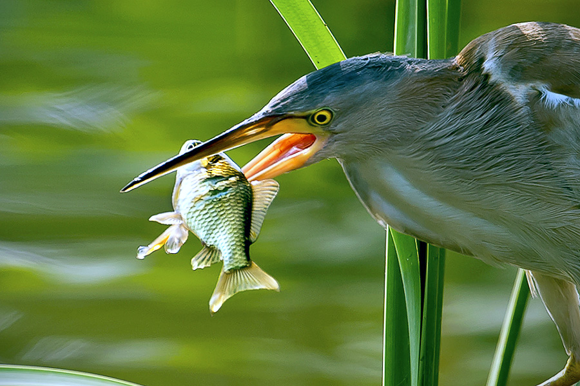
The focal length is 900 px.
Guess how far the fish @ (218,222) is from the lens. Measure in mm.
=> It's about 279 millimetres away.
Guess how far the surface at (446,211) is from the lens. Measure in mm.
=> It's about 244 millimetres away.
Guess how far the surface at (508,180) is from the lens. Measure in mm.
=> It's about 238 millimetres away.
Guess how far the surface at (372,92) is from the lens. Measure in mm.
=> It's about 237 millimetres away.
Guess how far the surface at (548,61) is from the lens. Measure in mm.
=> It's about 248 millimetres away.
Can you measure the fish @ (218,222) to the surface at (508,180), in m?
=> 0.091 metres
